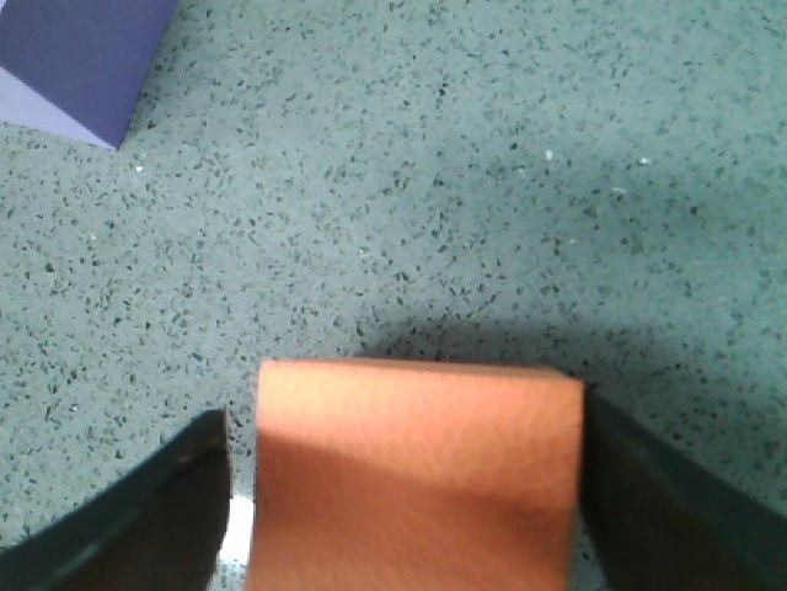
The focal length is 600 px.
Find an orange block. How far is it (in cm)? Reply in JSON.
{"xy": [411, 474], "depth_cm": 11.0}
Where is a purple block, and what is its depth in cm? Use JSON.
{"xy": [75, 56], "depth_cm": 17.2}
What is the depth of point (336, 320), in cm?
18.4
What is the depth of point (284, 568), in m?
0.111
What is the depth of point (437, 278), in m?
0.183
